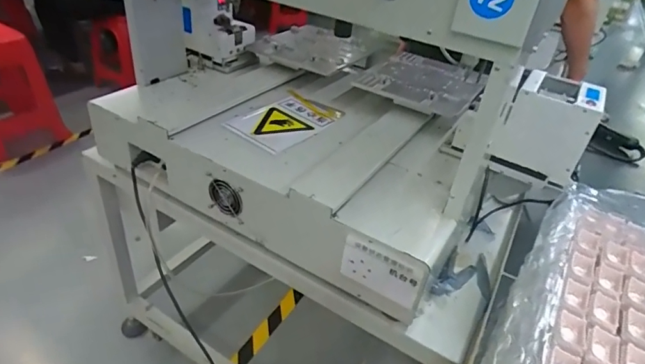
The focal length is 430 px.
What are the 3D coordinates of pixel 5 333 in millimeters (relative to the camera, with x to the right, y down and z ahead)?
(-1248, 595, 1686)

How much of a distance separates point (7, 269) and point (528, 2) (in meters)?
1.963

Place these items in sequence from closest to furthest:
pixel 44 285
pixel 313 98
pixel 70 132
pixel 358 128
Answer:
pixel 358 128 < pixel 313 98 < pixel 44 285 < pixel 70 132

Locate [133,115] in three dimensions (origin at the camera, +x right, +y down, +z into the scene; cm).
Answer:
(-36.4, -12.9, 82.6)

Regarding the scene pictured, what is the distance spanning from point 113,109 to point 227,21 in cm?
36.6

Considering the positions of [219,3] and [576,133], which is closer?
[576,133]

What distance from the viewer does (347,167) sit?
0.716 m

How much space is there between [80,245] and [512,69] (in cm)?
165.4

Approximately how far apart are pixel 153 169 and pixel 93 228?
3.195 ft

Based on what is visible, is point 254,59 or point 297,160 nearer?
point 297,160

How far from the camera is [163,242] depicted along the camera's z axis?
1.381 metres

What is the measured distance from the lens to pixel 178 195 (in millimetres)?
832

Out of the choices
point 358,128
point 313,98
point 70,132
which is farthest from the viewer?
point 70,132

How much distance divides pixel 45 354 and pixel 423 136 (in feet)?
5.772

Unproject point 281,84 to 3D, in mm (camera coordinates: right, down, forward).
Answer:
(-97, -227, 1002)

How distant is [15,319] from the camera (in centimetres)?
168.6

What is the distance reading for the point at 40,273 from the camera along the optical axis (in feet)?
5.483

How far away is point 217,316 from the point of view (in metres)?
1.415

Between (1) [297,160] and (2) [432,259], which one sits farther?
(1) [297,160]

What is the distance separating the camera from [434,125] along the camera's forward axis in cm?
91.4

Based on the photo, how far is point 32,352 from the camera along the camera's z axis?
1.719 metres

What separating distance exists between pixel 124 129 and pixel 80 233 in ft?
3.285

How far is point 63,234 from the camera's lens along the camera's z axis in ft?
5.367
